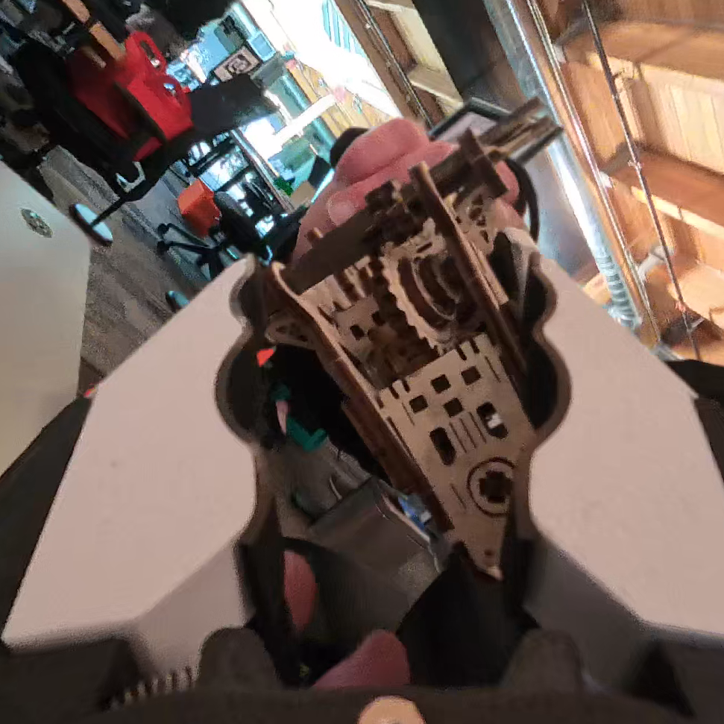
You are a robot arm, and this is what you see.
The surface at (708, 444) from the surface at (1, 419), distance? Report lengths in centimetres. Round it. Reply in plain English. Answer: About 40 cm.
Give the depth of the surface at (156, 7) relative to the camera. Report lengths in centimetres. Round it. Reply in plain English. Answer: It's roughly 245 cm from the lens.
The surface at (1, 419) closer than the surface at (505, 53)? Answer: yes
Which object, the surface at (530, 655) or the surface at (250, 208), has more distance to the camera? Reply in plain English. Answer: That would be the surface at (250, 208).
